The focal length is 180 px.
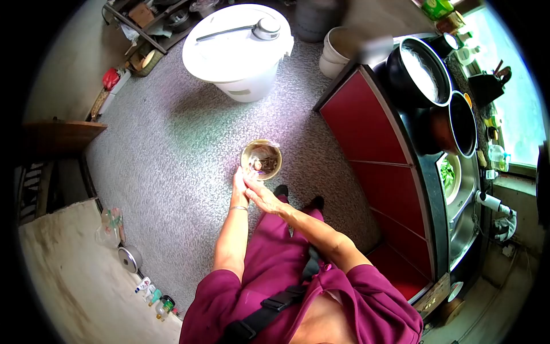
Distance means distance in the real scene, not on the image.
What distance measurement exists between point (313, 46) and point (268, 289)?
1.579 m

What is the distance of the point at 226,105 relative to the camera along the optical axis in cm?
119.4

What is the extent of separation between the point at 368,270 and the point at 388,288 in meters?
0.060

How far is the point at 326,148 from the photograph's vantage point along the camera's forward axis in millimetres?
1247

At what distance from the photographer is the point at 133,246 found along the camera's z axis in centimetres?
131.6

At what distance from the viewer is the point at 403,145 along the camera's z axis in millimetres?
519

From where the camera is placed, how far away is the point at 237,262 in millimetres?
369

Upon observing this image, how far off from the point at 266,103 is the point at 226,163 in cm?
53.3

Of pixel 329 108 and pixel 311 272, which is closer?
pixel 311 272

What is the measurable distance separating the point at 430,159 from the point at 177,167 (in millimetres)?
1584

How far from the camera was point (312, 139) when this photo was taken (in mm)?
1230

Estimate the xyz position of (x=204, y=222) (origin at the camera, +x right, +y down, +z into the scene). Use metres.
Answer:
(-0.655, 0.323, 1.317)

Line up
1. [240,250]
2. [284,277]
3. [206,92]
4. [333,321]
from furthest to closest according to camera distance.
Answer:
1. [206,92]
2. [240,250]
3. [284,277]
4. [333,321]

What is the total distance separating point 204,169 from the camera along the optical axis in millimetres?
1250

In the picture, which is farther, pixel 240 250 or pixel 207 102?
pixel 207 102

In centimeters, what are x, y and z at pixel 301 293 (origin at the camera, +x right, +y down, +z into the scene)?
(2.9, 17.8, 24.3)

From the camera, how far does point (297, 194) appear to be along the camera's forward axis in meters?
1.283

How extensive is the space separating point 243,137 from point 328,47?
85.4cm

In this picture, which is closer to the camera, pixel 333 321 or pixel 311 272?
pixel 333 321

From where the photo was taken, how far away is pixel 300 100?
119.1cm

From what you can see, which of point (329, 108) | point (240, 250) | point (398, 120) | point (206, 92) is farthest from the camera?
point (206, 92)

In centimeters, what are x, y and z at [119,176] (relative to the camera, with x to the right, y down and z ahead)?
(-172.1, -7.0, 122.7)

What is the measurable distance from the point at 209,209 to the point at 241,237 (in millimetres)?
999
